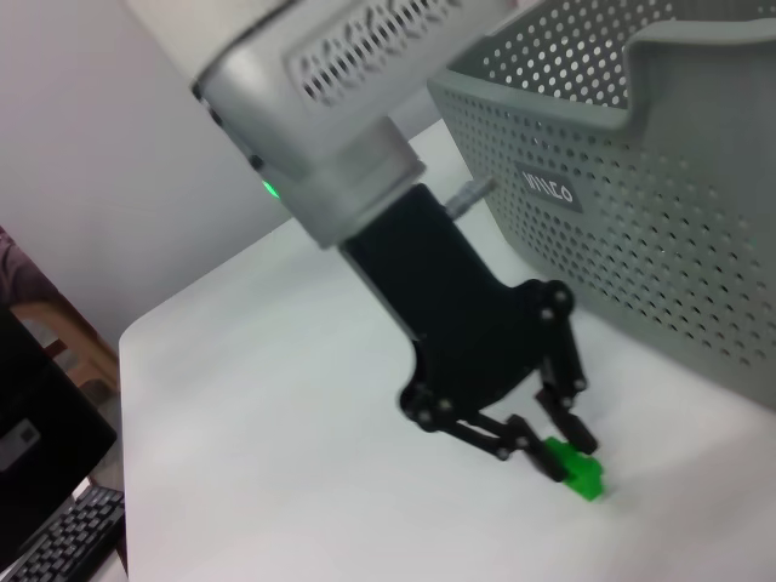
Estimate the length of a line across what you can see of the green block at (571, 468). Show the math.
Actual size ~ 1.6 cm
Edge pixels: (563, 482), (582, 453)
Apparent size = sqrt((582 - 563)**2 + (482 - 453)**2) = 35 px
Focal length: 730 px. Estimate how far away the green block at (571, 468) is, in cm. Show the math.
Depth = focal length * actual size / apparent size = 730 * 1.6 / 35 = 33.4 cm
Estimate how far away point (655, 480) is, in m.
0.33
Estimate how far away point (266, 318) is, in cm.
64.0
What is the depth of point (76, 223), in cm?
78.6
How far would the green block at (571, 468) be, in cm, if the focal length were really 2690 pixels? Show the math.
Depth = focal length * actual size / apparent size = 2690 * 1.6 / 35 = 123.0 cm
